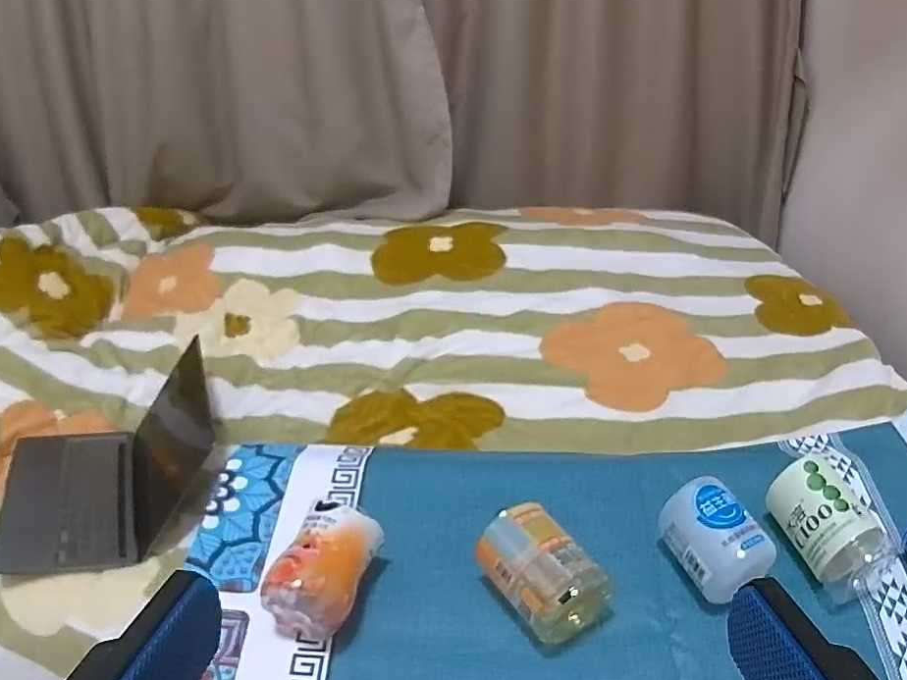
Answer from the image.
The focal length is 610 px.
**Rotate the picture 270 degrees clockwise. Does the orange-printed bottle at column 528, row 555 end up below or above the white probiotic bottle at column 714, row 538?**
Below.

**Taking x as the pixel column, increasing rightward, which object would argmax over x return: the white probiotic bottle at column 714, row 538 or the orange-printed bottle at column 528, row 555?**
The white probiotic bottle.

